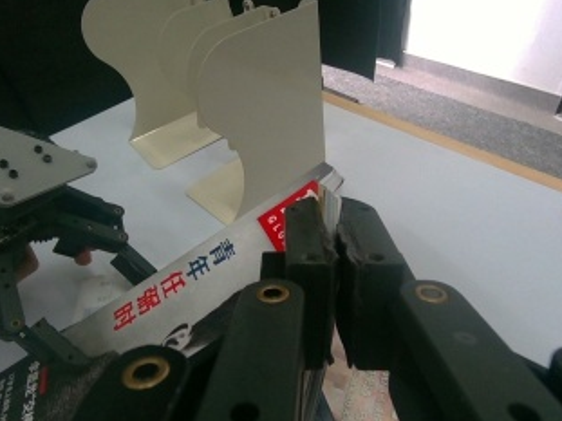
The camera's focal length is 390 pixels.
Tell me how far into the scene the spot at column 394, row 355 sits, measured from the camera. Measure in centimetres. Estimated at 7.5 cm.
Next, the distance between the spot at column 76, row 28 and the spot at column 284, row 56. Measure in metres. 1.078 m
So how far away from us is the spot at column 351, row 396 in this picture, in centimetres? Its depth is about 23.5 cm.
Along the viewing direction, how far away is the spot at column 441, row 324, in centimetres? The spot at column 441, row 324 sits about 6.2 cm away.
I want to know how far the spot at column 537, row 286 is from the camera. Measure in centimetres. Approximately 29.8 cm.
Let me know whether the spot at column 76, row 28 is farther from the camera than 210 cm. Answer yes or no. No.
